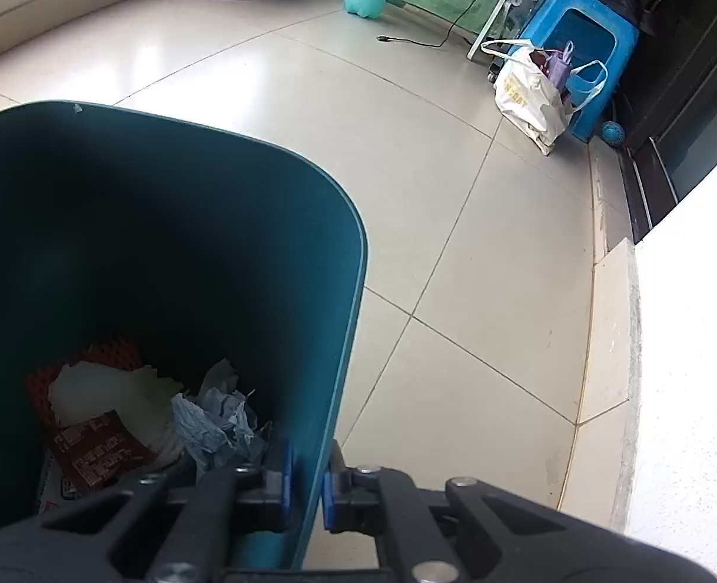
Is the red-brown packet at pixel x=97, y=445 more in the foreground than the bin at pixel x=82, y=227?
no
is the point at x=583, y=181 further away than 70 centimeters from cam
yes
